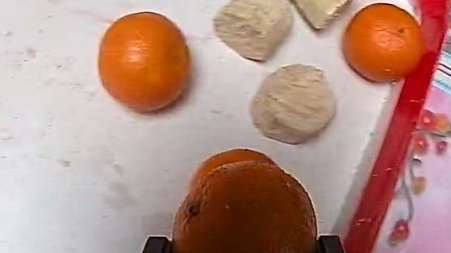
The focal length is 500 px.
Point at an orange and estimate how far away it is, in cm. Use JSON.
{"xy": [143, 61], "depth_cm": 16.9}
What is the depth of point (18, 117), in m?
0.182
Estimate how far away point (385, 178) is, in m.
0.188
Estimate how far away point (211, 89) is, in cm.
20.7
